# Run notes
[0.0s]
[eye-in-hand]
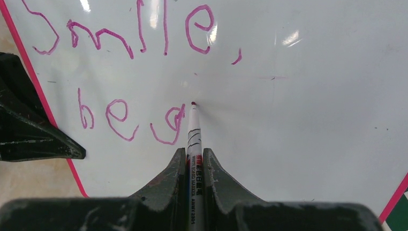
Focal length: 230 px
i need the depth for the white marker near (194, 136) 154 millimetres or so.
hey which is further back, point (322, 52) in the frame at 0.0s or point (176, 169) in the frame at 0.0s That's point (322, 52) in the frame at 0.0s.
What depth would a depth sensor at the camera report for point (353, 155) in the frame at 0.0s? It's roughly 193 millimetres from the lens.
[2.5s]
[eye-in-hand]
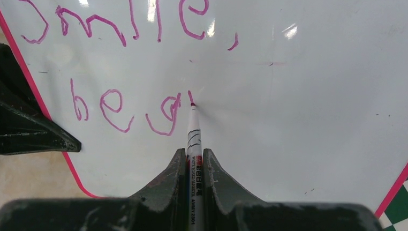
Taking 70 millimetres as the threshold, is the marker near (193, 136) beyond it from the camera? yes
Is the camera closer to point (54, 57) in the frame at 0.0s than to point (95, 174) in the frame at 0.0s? yes
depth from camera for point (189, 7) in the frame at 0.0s It's roughly 157 millimetres from the lens.
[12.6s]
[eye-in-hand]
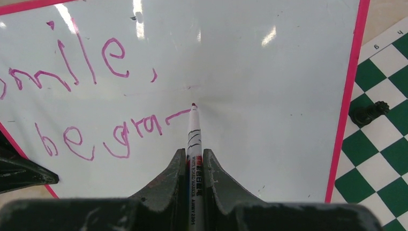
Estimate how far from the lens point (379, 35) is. Its depth is about 338 millimetres.
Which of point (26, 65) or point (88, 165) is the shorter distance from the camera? Closer: point (26, 65)
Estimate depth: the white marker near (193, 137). 147 millimetres, roughly.
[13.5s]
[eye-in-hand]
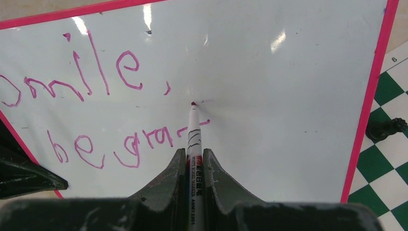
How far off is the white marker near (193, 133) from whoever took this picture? About 153 millimetres.
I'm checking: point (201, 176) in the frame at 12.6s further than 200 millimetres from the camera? no
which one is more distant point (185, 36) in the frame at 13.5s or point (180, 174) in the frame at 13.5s Point (185, 36) in the frame at 13.5s, by depth.
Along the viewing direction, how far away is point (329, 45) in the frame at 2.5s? 150 millimetres, roughly.
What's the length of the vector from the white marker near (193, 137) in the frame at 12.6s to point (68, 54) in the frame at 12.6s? Just about 138 millimetres.
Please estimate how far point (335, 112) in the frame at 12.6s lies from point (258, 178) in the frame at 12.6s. That's roughly 104 millimetres.
